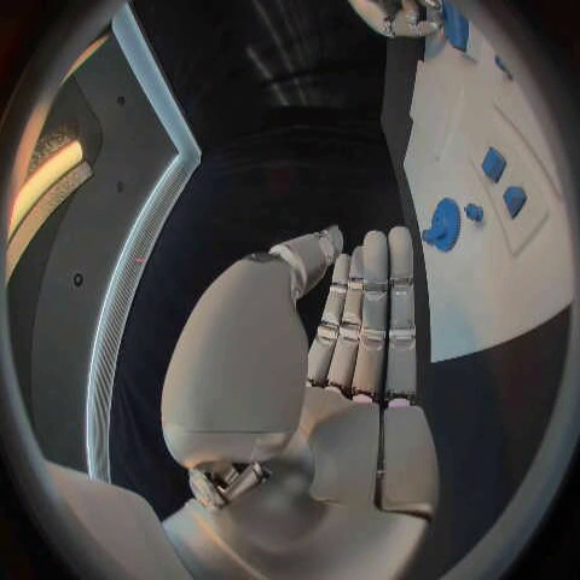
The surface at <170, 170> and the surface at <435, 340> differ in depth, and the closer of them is the surface at <435, 340>.
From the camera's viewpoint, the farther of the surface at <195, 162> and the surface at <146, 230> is the surface at <195, 162>.
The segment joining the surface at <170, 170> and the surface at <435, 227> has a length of 1.96 m.
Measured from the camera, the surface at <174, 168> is 1.24 m away.
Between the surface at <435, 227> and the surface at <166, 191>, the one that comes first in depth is the surface at <435, 227>.
